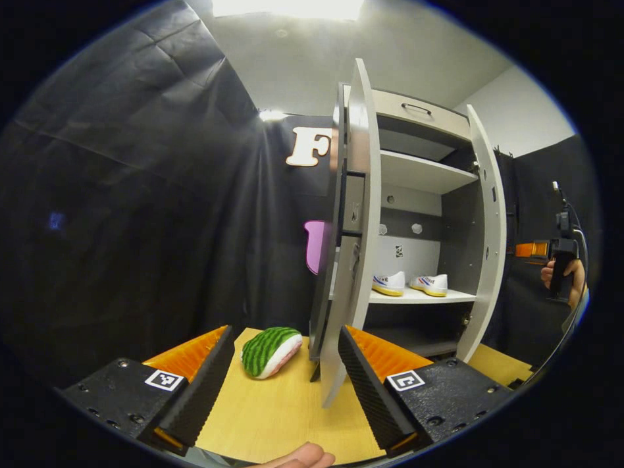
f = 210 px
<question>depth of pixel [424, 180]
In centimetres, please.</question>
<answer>66.7</answer>
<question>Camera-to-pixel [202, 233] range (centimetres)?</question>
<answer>65.0</answer>
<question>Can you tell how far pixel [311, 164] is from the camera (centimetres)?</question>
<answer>105.1</answer>
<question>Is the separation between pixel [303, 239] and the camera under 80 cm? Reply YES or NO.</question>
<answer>NO</answer>
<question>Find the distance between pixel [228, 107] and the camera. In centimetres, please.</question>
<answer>64.2</answer>
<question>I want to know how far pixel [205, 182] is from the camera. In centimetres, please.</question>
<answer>61.7</answer>
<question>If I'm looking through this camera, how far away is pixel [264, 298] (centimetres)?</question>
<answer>101.4</answer>
